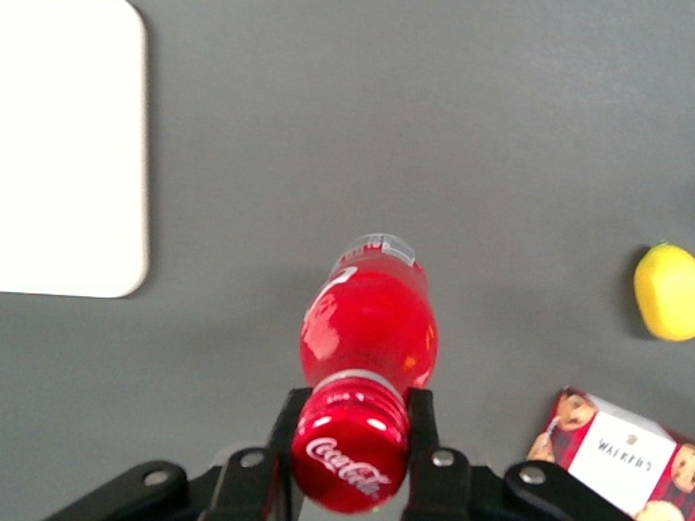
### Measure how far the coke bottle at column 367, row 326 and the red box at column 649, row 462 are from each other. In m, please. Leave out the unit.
0.402

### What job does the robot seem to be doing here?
Gripping a drink bottle

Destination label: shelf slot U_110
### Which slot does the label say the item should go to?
Slot U_110

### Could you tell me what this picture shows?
A black gripper is around a red Coca-Cola bottle over a grey surface, with a flat white item, a yellow lemon-like object and a Walkers box nearby.

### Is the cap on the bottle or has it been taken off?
The cap is on the bottle.

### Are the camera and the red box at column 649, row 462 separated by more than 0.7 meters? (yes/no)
no

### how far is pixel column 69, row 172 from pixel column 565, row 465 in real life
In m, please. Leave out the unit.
0.514

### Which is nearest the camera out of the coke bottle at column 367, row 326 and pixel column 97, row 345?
coke bottle at column 367, row 326

